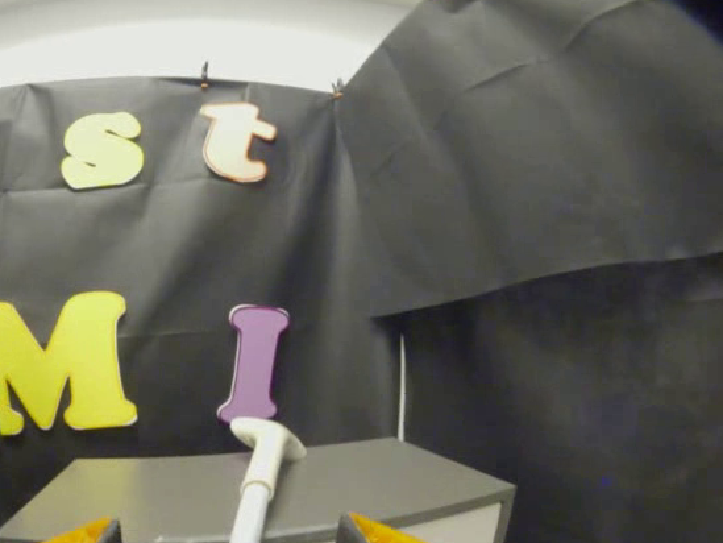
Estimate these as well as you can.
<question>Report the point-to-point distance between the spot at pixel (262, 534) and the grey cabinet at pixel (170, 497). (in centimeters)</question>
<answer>13.8 centimeters</answer>
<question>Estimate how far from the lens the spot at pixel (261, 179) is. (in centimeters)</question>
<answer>99.3 centimeters</answer>
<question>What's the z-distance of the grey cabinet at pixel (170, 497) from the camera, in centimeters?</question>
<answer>34.8 centimeters</answer>
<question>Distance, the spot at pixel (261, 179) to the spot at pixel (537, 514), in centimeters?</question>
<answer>97.7 centimeters</answer>
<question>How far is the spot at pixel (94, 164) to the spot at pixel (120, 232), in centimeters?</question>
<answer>21.9 centimeters</answer>
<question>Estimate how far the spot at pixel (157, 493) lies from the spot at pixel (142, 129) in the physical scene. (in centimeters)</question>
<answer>93.9 centimeters</answer>
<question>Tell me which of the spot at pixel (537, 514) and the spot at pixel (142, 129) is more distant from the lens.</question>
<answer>The spot at pixel (142, 129)</answer>
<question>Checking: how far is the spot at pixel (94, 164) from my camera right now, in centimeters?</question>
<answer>82.1 centimeters</answer>
